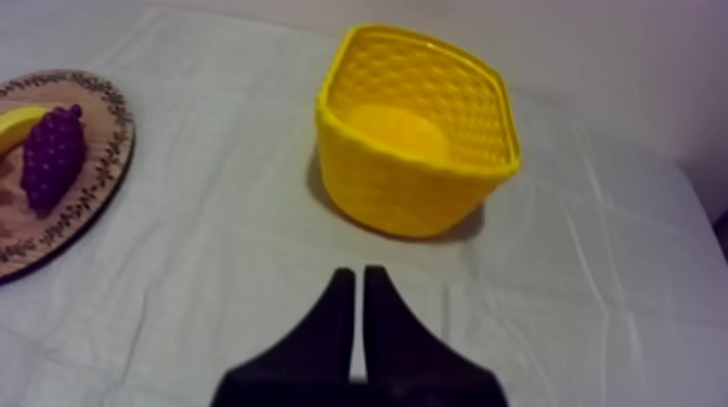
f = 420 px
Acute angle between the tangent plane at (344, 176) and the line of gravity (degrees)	11 degrees
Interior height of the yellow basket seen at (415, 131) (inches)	4.1 inches
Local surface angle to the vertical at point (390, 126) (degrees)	86 degrees
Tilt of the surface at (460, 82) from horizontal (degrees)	80 degrees
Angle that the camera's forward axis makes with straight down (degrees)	42 degrees
